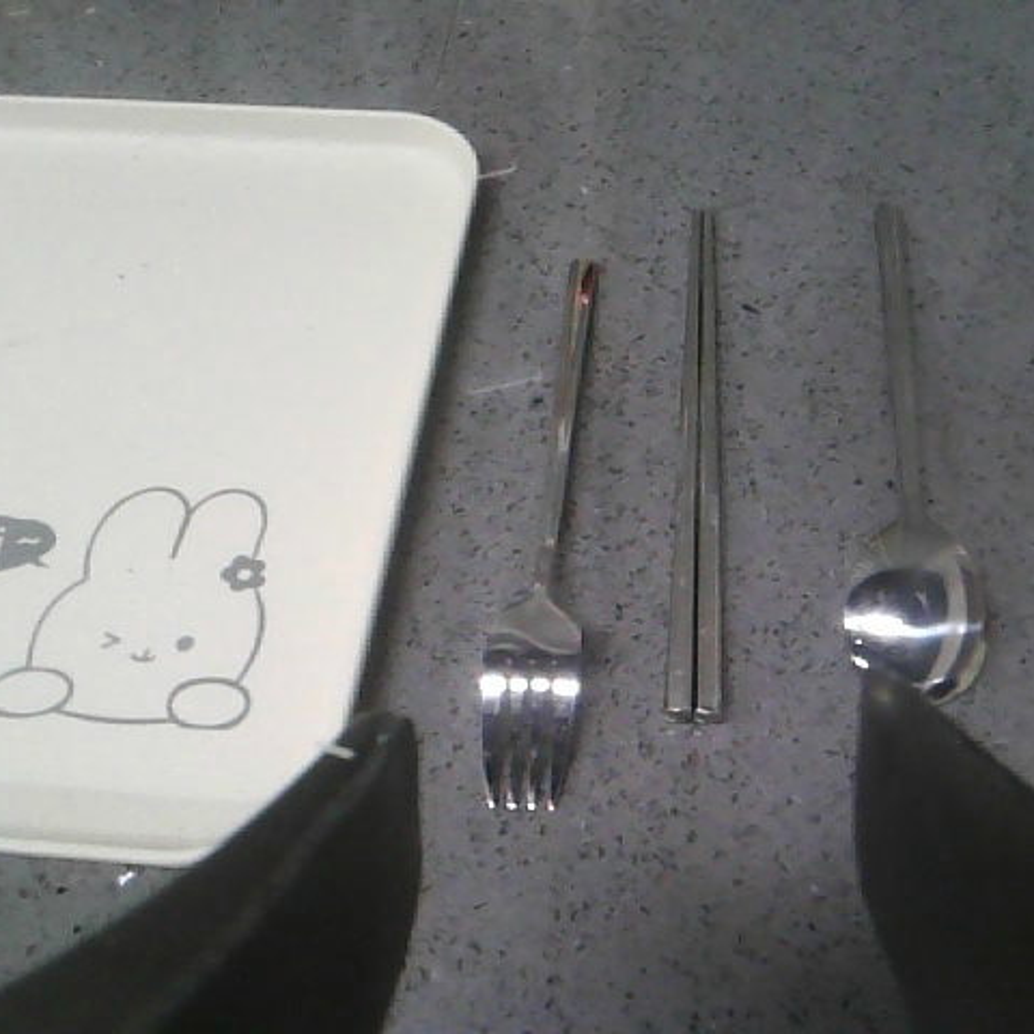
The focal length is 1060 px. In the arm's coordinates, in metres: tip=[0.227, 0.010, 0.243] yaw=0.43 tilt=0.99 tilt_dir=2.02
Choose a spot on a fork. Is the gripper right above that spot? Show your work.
Fork: pixel (531, 662)
Where the gripper would land: (679, 1020)
Gap right in the image ≈ -0.034 m
Gap up in the image ≈ 0.082 m
Image right, in the arm's axes = (cos(yaw), sin(yaw)) = (cos(0.43), sin(0.43)) = (0.909, 0.417)
Image up, in the arm's axes = (-sin(yaw), cos(yaw)) = (-0.417, 0.909)
Move = gap right × image right + gap up × image up = -0.034 × (0.909, 0.417) + 0.082 × (-0.417, 0.909) = (-0.065, 0.060) m
New position = tip + move = (0.227, 0.010) + (-0.065, 0.060) = (0.162, 0.070) m
Length of the move = √((-0.065)² + 0.060²) = 0.088 m
Lined up (within 0.02 m)? 0.088 ≥ 0.02, so no
